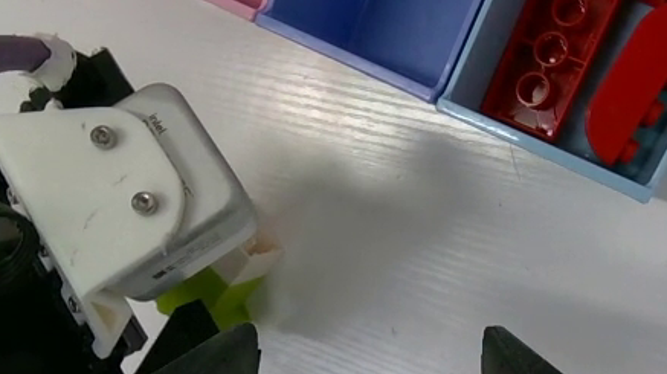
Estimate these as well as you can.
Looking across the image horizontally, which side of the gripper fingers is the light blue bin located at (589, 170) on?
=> right
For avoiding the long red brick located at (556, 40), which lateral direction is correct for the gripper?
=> left
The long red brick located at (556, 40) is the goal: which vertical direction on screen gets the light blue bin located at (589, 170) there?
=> up
